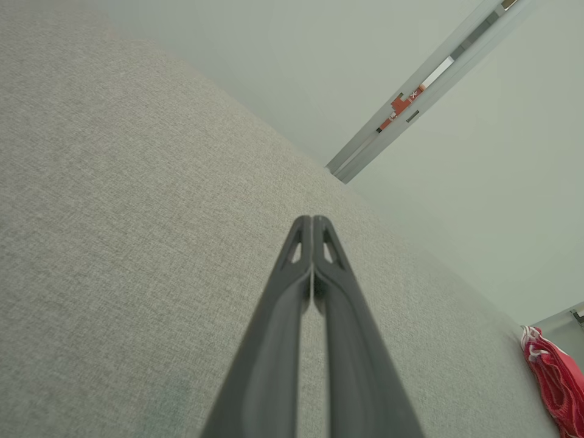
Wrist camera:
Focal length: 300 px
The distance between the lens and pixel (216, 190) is 0.269 m.
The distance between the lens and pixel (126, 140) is 0.243 m.
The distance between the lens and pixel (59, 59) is 0.258 m.
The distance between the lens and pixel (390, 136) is 0.726 m.
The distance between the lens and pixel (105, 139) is 0.232 m.
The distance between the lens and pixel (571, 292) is 0.948 m.
